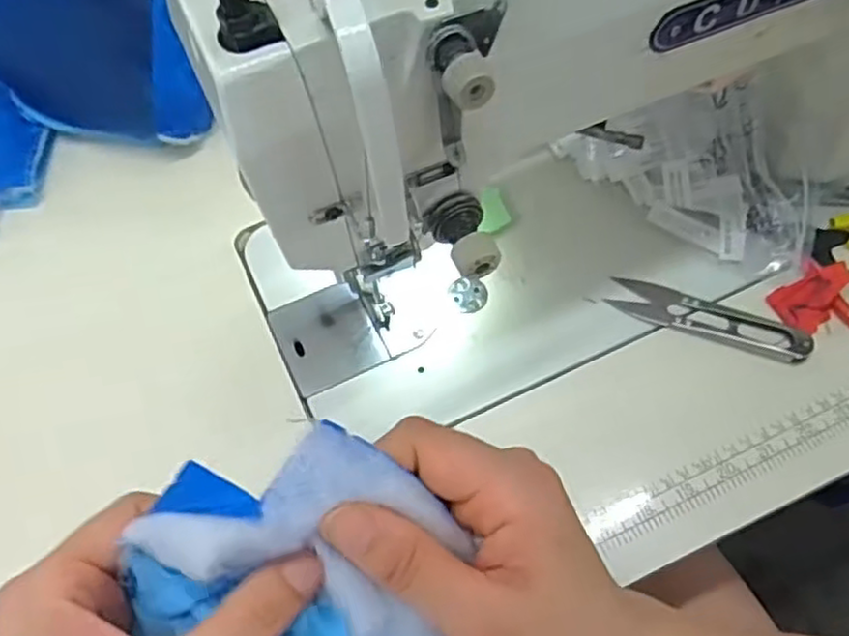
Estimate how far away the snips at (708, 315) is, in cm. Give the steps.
Edge pixels: (604, 297), (805, 360)
Real span ≈ 12.4 cm
Span in pixels = √((805 − 604)² + (360 − 297)²) = 211 px
Focal length ≈ 700 px
Distance = focal length × real span / span in pixels = 700 × 12.4 / 211 = 41.1 cm
